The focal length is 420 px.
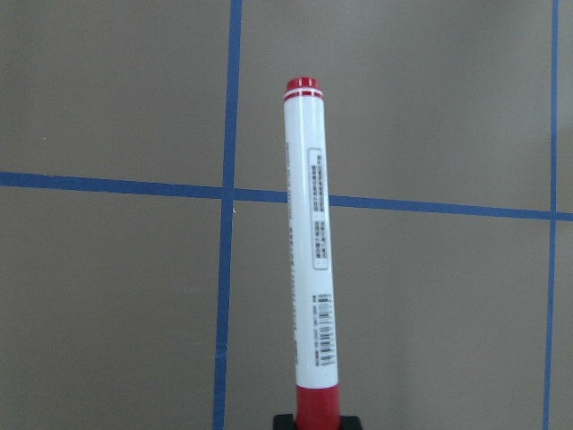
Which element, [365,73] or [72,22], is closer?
[72,22]

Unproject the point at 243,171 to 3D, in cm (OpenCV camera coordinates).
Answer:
(-3.7, -4.0, 36.5)

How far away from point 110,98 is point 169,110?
45 mm

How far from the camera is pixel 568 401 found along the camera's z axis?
51.4 centimetres

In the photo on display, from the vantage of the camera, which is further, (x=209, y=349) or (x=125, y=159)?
(x=209, y=349)

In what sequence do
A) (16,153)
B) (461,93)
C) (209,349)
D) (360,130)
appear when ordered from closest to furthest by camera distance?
1. (16,153)
2. (209,349)
3. (360,130)
4. (461,93)

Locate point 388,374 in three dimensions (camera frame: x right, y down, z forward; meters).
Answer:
(0.102, 0.159, 0.419)

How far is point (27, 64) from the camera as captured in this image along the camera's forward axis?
0.998ft

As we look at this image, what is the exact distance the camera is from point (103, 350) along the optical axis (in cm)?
32.3

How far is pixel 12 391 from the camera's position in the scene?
11.82 inches

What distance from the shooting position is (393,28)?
42.2 cm

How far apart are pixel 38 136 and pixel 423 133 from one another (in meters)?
0.35

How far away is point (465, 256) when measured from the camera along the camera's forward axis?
45.7 cm

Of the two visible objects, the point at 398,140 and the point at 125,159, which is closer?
the point at 125,159

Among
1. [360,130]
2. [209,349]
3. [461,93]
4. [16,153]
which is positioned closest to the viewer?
[16,153]

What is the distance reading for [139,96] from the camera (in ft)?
1.09

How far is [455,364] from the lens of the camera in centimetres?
45.1

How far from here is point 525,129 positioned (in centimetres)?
49.1

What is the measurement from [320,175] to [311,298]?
0.04 metres

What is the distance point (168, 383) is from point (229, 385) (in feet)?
0.17

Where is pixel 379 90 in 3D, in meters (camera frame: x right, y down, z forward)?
(0.093, -0.126, 0.416)

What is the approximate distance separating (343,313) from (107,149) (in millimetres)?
254

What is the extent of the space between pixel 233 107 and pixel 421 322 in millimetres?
287
